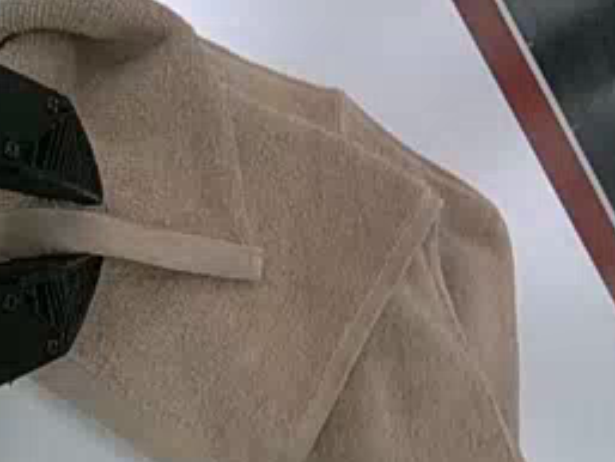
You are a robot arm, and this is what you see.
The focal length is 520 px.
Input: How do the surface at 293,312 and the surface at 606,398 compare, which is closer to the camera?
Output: the surface at 293,312
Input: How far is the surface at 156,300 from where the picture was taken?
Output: about 22.0 centimetres
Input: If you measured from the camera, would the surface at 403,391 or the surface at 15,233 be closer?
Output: the surface at 15,233
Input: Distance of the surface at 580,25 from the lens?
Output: about 358.0 centimetres
